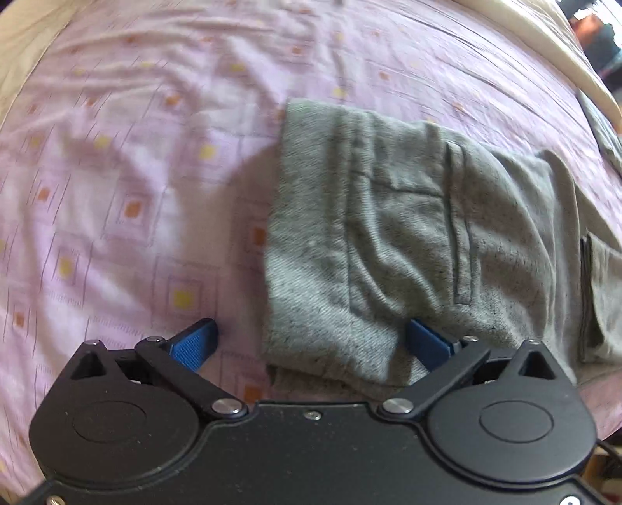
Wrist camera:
point column 466, row 73 range from camera = 26.6 centimeters
distance to point column 377, row 324 minus distance to point column 428, row 390 = 6.9 centimeters
point column 164, row 194 depth value = 14.8 centimeters
point column 352, row 236 distance to camera = 14.3 centimeters
distance from camera to point column 206, row 444 = 4.9 centimeters
